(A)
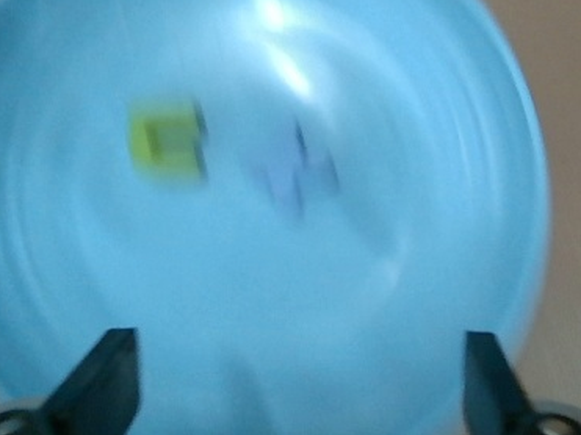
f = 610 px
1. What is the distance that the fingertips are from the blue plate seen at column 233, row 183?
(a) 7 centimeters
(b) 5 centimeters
(a) 7 centimeters
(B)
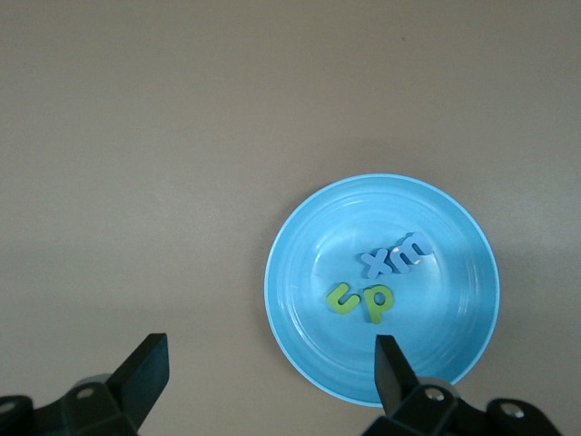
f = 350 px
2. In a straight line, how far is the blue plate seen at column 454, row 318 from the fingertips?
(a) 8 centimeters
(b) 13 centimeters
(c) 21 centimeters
(c) 21 centimeters
